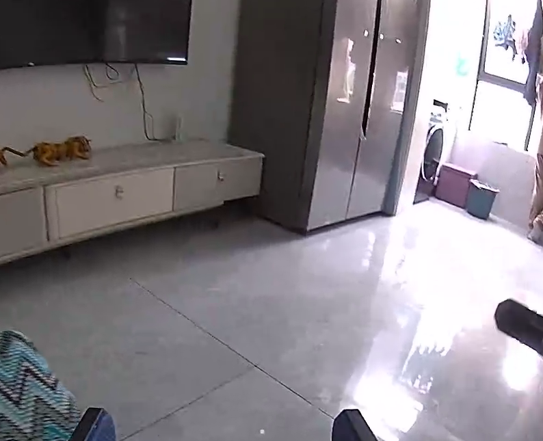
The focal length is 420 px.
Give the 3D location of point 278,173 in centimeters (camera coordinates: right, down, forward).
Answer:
(4.0, -25.0, 222.5)

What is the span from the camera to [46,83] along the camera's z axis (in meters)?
1.51

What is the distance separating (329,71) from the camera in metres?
1.91

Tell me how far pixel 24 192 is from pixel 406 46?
7.468 ft

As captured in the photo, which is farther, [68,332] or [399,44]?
[399,44]

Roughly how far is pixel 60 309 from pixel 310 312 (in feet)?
2.90

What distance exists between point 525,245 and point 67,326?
3.19 meters

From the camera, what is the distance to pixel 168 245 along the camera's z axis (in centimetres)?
186.7

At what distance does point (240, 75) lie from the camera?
7.449 feet

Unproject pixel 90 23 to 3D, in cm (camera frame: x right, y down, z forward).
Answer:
(-71.1, -86.7, 152.0)

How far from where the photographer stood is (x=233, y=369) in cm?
113.5

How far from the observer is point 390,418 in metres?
1.02

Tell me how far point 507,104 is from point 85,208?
12.107 feet

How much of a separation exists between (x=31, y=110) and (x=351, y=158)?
1.63 m

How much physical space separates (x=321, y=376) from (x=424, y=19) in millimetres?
2401

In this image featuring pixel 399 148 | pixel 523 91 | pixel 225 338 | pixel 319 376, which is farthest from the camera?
pixel 523 91

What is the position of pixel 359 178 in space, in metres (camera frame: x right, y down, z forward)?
(0.515, -0.255, 2.445)

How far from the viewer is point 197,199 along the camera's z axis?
6.496 ft

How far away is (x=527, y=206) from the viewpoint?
3.37m

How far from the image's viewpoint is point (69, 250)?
1677mm

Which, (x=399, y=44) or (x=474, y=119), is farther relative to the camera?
(x=474, y=119)

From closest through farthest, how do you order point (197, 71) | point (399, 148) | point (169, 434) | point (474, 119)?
point (169, 434) < point (197, 71) < point (399, 148) < point (474, 119)

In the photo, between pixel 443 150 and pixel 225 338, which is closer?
pixel 225 338
